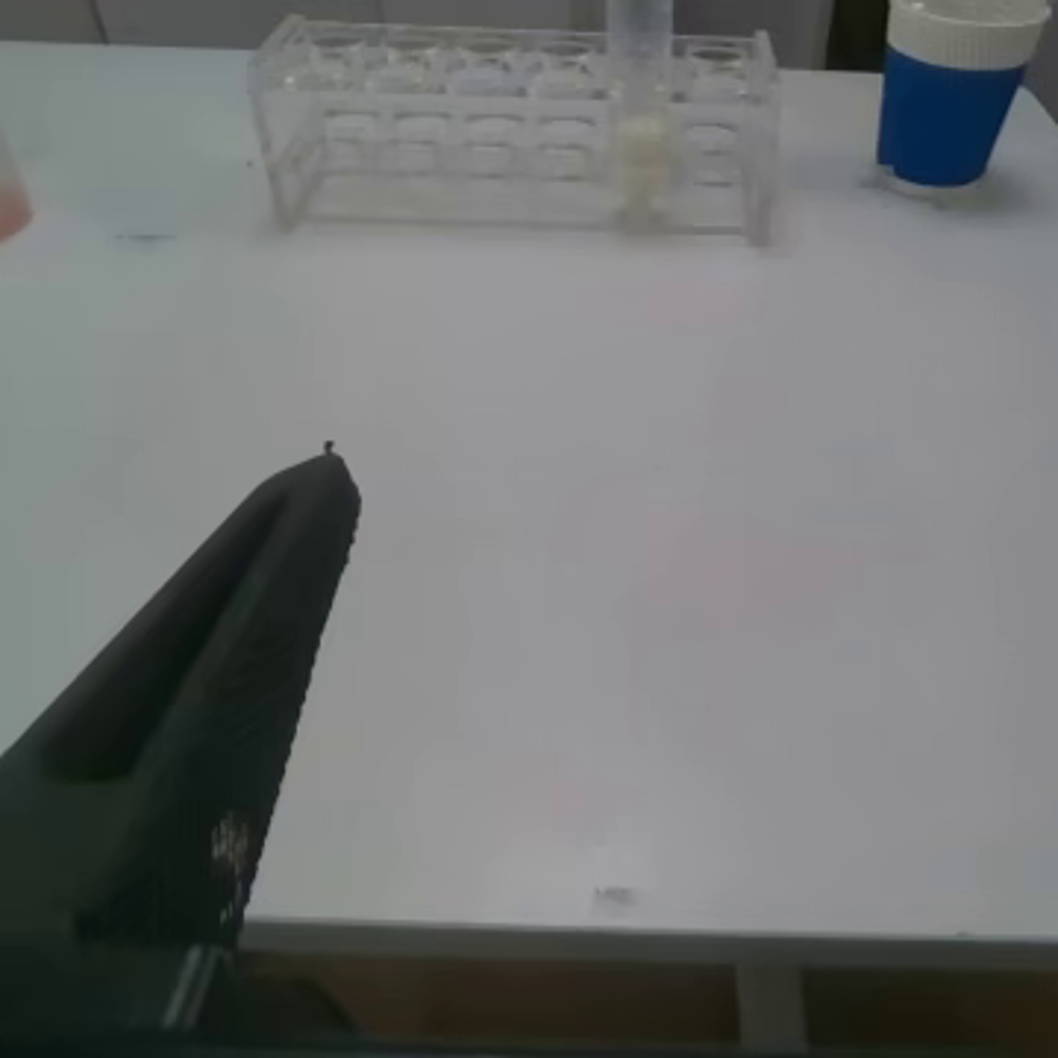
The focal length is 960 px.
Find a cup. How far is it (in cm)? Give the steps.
Position in the image: (962, 42)
Endpoints: (886, 87), (1012, 98)
Size in the image = √((1012 - 886)² + (98 - 87)²) = 126 px
True size ≈ 6.2 cm
Distance = focal length · true size / size in the image = 960 · 6.2 / 126 = 47.2 cm
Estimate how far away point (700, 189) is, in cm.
48.1
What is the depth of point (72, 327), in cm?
39.8
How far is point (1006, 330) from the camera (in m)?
0.417
